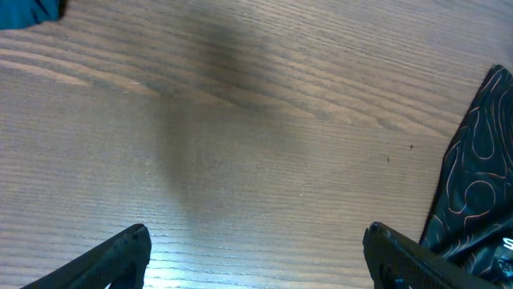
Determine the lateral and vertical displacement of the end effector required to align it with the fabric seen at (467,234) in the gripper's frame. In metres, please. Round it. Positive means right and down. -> (0.25, 0.16)
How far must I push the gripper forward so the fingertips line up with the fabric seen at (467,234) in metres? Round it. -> 0.16
